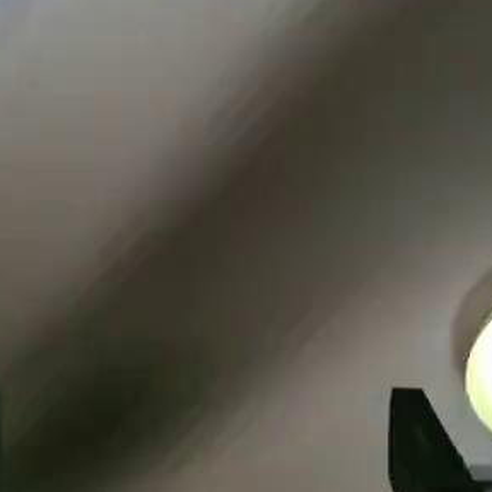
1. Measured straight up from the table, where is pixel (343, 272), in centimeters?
0.0 centimeters
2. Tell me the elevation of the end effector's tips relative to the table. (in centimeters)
30.2 centimeters
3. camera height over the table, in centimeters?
41.8 centimeters
